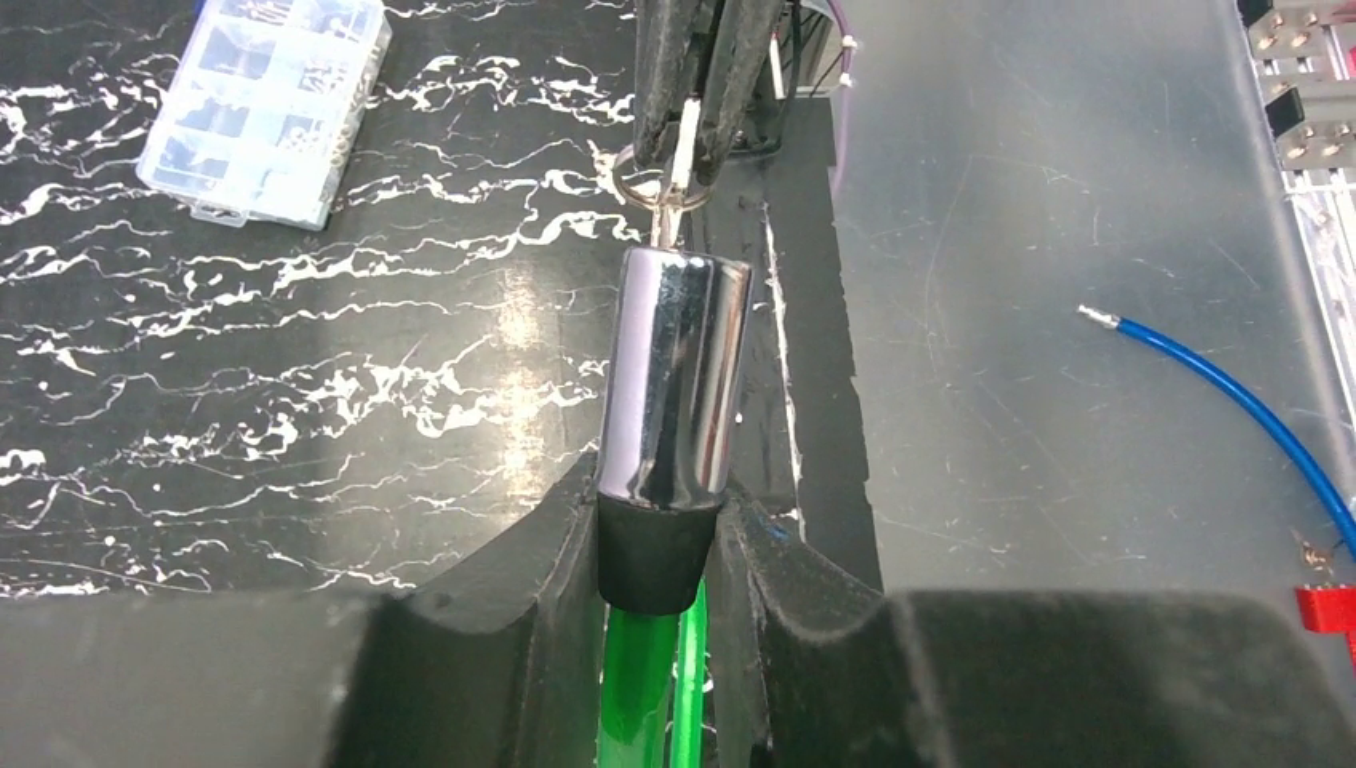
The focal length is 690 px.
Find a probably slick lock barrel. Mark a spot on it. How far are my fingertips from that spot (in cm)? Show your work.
Where the fingertips would meet: at (654, 473), depth: about 14.9 cm
Probably slick lock barrel: at (685, 288), depth: about 10.2 cm
Forward = object depth - fingertip depth = 10.2 - 14.9 = -4.7 cm
Right of the fingertips: about 0.5 cm
Down from the fingertips: about -3.3 cm
Total distance = sqrt(forward^2 + right^2 + down^2) = sqrt((-4.7)^2 + 0.5^2 + (-3.3)^2) = 5.8 cm
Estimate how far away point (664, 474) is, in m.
0.106
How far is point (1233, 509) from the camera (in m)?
0.523
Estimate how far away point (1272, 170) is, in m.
0.582
